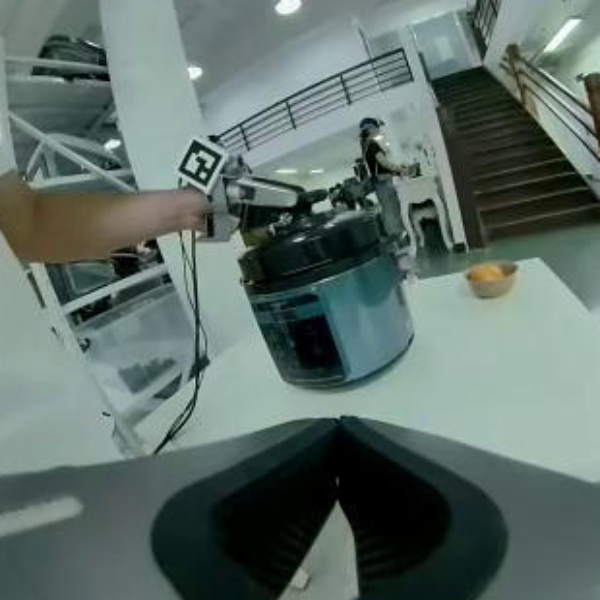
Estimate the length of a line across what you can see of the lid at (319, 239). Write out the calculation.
Actual size ~ 20.9 cm
Edge pixels: (241, 263), (380, 222)
Apparent size = sqrt((380 - 241)**2 + (263 - 222)**2) = 145 px
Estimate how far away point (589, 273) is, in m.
1.432
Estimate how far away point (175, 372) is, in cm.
110.1
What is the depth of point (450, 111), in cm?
222.5
